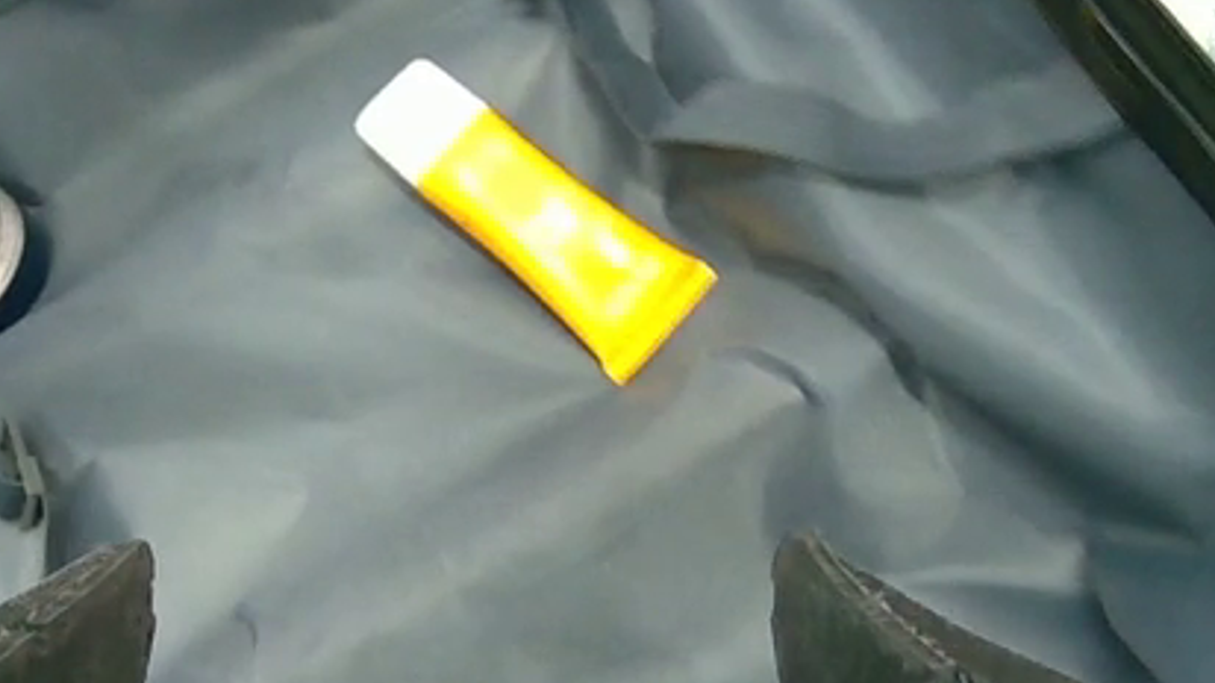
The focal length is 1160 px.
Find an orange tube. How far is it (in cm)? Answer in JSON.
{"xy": [619, 284], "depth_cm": 34.9}
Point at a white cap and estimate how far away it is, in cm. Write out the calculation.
Position in the image: (422, 113)
Edges: (380, 157), (453, 77)
Apparent size = √((453 - 380)² + (157 - 77)²) = 108 px
Actual size ≈ 3.5 cm
Distance = focal length × actual size / apparent size = 1160 × 3.5 / 108 = 37.6 cm
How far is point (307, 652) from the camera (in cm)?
35.4
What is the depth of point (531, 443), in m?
0.354
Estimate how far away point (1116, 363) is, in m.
0.277
